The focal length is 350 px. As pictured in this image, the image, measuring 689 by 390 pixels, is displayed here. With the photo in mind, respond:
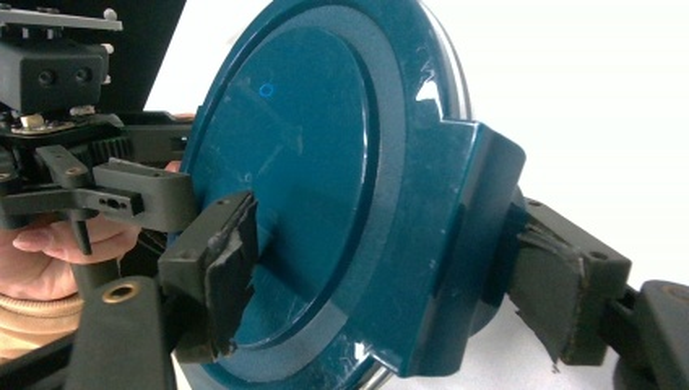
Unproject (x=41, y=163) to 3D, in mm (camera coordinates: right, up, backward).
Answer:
(-141, 15, -163)

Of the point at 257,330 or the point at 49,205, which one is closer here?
the point at 257,330

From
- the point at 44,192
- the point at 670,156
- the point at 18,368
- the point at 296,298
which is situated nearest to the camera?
the point at 18,368

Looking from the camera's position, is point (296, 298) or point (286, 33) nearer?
point (296, 298)

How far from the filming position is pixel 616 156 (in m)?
0.115

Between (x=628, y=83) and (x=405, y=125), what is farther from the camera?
(x=628, y=83)

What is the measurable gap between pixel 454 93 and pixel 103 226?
0.205 metres

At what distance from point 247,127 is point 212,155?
0.039 metres

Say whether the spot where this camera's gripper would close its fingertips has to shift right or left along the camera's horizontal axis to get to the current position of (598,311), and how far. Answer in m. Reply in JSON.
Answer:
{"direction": "right", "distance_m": 0.038}

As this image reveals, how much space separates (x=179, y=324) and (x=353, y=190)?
0.141 feet

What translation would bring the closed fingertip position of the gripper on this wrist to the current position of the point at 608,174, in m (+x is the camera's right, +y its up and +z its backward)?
(0.078, 0.013, -0.003)

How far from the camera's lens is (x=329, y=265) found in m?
0.077

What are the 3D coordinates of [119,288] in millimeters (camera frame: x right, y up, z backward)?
(-42, -17, -65)

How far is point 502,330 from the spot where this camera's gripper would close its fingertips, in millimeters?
68

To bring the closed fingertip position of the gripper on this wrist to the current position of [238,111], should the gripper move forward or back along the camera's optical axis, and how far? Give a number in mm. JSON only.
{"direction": "forward", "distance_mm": 26}

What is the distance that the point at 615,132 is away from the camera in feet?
0.386

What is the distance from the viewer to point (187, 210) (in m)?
0.144

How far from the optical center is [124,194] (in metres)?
0.140

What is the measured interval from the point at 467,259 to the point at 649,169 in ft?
0.281

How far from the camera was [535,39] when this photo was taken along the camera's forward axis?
0.467ft

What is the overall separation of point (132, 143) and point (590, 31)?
0.227 metres

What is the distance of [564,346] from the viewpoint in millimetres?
66

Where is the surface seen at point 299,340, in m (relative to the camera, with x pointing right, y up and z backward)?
(-0.010, -0.034, -0.082)

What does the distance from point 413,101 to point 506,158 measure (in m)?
0.021

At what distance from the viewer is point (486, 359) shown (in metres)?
0.128

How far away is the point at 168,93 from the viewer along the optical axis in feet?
1.503

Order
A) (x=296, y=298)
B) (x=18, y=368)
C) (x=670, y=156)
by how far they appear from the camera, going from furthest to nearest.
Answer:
(x=670, y=156), (x=296, y=298), (x=18, y=368)
